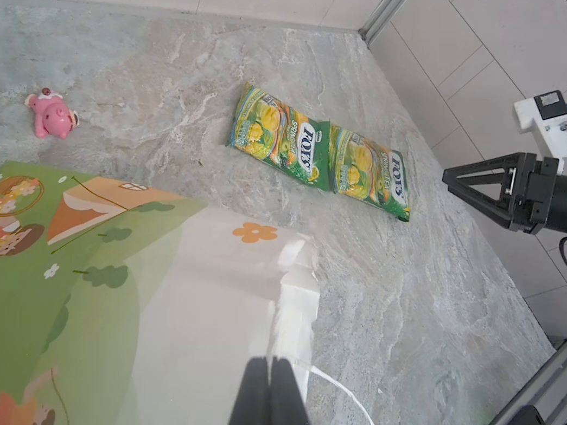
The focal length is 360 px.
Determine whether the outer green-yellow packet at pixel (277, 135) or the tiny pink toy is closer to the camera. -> Closer: the tiny pink toy
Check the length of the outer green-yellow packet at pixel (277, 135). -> That's around 0.174 m.
